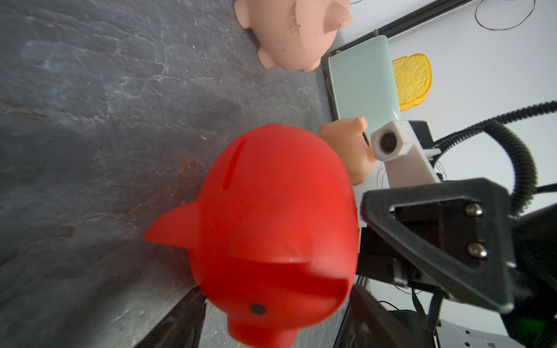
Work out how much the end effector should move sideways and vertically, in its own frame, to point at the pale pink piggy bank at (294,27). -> Right: 1.9 centimeters; up: 12.6 centimeters.
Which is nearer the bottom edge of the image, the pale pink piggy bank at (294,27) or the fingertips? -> The fingertips.
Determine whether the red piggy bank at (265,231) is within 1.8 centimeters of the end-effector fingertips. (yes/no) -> No.
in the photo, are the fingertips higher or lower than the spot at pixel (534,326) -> Higher.
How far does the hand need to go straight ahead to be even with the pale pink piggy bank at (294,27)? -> 18.5 centimeters.
